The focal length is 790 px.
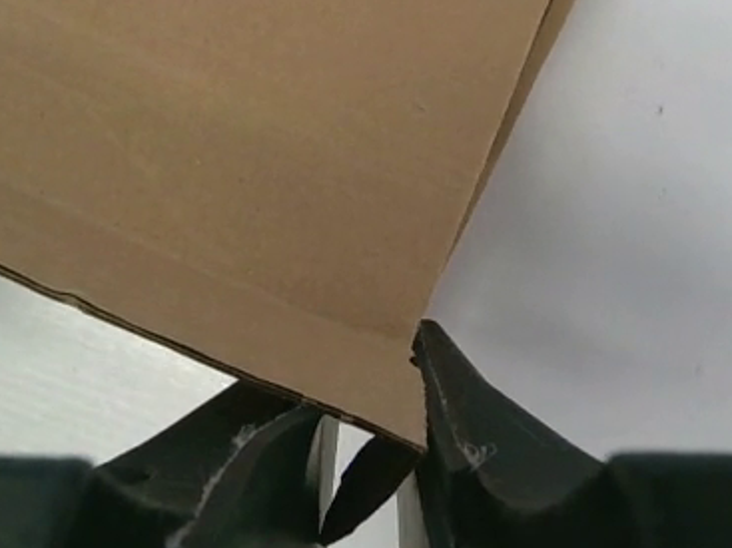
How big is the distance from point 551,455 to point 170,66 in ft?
0.483

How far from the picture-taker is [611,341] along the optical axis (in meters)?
0.234

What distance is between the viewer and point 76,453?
0.250m

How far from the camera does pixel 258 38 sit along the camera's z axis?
0.195 meters

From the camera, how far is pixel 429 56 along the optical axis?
0.201 metres

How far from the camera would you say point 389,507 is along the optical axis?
24.7 cm

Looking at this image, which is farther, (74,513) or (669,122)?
(669,122)

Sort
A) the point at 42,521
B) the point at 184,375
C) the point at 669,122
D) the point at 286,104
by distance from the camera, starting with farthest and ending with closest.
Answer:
the point at 184,375
the point at 669,122
the point at 286,104
the point at 42,521

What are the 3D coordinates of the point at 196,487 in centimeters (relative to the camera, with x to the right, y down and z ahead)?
(-1.5, 1.8, 6.9)

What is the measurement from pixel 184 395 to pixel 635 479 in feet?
0.731

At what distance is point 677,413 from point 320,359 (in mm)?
165

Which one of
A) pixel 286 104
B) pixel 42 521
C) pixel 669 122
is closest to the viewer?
pixel 42 521

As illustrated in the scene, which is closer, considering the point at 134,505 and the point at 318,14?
the point at 134,505

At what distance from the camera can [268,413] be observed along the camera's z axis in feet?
0.313

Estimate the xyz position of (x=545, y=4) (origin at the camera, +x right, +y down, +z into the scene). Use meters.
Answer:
(0.048, -0.072, 0.205)

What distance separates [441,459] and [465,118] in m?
0.135

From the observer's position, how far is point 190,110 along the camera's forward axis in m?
0.188

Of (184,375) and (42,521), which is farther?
(184,375)

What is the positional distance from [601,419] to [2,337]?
18.5cm

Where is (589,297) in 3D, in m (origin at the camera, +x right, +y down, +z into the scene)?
(0.066, 0.007, 0.232)

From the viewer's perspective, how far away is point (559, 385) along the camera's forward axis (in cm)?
23.7

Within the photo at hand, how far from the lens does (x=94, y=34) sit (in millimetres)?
191
